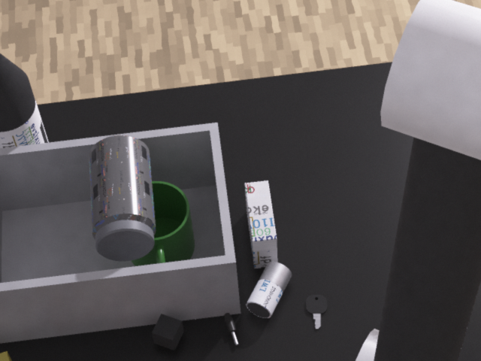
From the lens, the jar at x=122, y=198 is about 1.24 m away.
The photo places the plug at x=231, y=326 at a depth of 1.30 m.
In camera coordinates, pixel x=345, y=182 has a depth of 1.43 m.
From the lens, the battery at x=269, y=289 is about 1.30 m away.
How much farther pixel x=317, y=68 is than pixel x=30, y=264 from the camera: 1.35 m.
